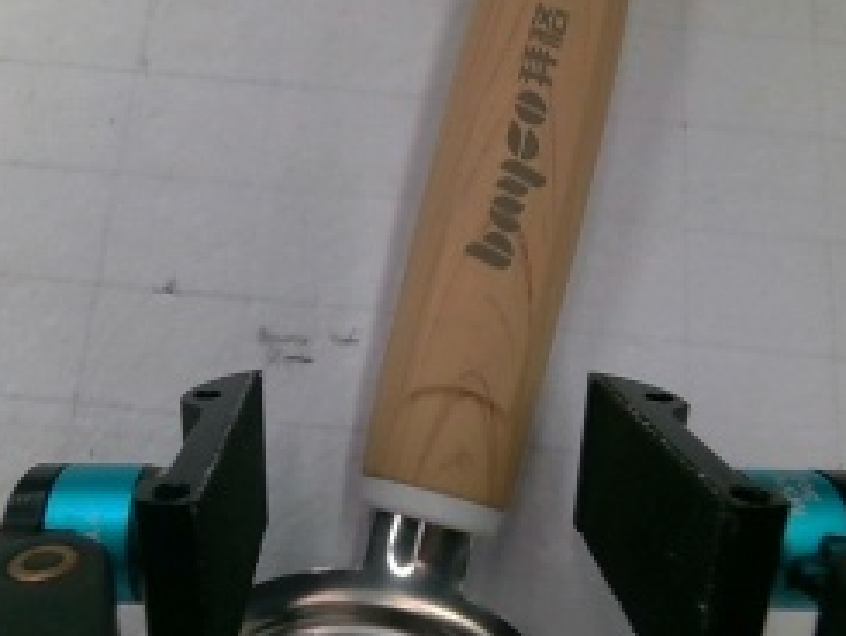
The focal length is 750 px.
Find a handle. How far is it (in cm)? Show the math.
Pixel: (502, 212)
Endpoints: (420, 224), (567, 261)
Span in pixels = sqrt((567 - 420)**2 + (261 - 224)**2) = 152 px
Actual span ~ 2.1 cm
Depth = focal length * actual span / span in pixels = 750 * 2.1 / 152 = 10.4 cm
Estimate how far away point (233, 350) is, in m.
0.119
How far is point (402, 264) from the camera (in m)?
0.123
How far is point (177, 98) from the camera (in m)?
0.129
